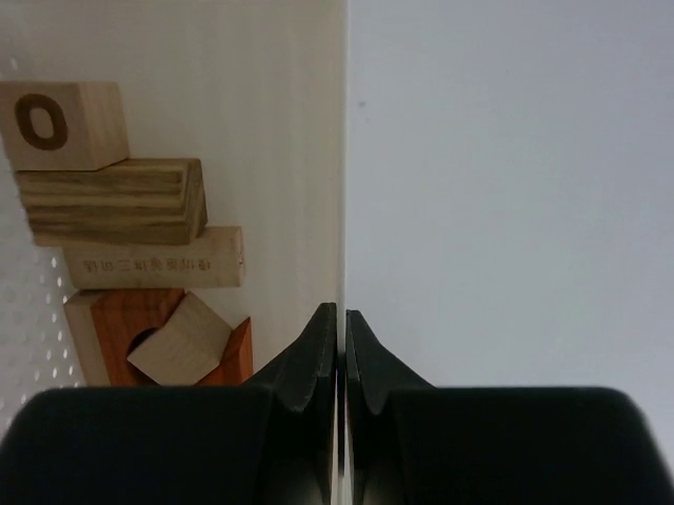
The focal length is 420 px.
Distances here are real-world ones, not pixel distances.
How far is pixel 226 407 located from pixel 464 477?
1.9cm

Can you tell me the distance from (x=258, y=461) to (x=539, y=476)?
0.069ft

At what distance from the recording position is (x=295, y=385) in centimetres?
7.8

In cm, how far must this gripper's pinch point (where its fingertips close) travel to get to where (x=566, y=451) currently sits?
12.0

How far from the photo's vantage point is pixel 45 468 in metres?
0.030

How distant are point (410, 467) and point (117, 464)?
0.070ft

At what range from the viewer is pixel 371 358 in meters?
0.095

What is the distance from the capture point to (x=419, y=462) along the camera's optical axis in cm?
3.0

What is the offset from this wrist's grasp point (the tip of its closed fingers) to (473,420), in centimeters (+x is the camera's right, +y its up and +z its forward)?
(1.3, 0.9, -11.7)

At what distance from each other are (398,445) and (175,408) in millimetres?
18

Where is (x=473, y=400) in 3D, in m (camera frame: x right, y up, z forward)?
(0.010, -0.012, 0.033)

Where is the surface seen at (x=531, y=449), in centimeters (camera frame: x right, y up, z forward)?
(1.4, -1.4, 3.0)

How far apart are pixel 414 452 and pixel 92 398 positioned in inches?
1.02

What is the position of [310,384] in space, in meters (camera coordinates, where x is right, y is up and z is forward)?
(-0.007, -0.024, 0.079)

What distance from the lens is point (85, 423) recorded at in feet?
0.104

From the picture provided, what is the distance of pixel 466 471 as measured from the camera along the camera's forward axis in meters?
0.030

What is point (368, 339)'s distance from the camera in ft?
0.355

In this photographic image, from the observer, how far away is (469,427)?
0.032 m

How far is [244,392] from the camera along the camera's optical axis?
34 mm
